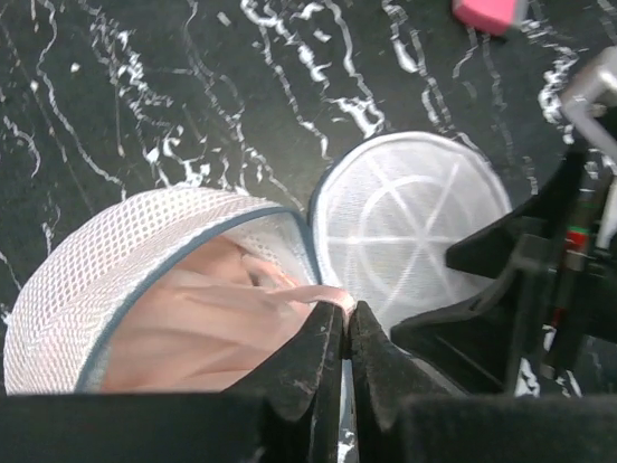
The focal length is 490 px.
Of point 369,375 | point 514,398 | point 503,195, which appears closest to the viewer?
point 514,398

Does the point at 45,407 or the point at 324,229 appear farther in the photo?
the point at 324,229

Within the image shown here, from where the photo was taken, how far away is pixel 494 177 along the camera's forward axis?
0.357 metres

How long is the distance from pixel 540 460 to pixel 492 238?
29.5 centimetres

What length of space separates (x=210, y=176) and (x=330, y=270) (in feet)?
0.331

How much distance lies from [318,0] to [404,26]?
66 millimetres

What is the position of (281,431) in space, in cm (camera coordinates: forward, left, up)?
(4.6, 0.3, -1.9)

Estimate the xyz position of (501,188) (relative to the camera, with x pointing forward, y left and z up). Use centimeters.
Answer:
(35.7, -14.7, 3.3)

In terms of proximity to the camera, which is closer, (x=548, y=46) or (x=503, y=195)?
(x=503, y=195)

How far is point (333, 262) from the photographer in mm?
327

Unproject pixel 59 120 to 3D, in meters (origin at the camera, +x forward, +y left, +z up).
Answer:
(0.319, 0.155, 0.070)

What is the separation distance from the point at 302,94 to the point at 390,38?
8.2 cm

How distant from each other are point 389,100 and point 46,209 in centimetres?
23.9

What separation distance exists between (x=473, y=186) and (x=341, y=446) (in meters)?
0.208

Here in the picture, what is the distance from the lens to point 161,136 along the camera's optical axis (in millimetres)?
327

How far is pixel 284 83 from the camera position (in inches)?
13.52

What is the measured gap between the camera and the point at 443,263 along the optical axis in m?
0.341

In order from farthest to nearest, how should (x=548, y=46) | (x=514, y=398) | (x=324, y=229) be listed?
(x=548, y=46) → (x=324, y=229) → (x=514, y=398)

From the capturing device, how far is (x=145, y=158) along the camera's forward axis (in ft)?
1.062

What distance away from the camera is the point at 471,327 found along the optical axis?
0.233m

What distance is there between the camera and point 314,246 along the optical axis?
324 millimetres

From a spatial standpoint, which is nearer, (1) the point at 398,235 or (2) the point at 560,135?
(1) the point at 398,235

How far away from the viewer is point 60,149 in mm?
317
